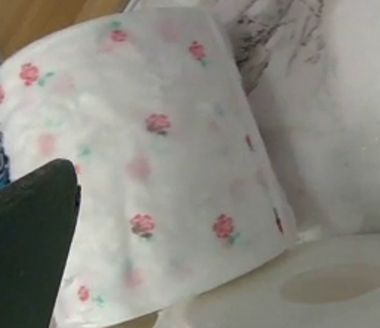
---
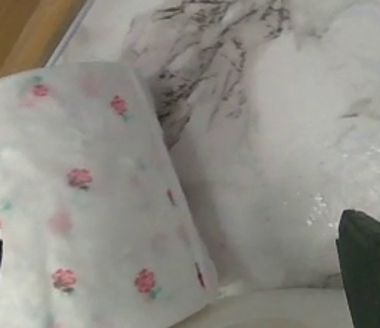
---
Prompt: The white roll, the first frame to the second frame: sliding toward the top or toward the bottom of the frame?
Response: Toward the bottom

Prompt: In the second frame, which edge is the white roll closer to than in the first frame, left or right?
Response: Left

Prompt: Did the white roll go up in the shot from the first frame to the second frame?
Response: No

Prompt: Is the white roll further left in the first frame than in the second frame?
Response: No

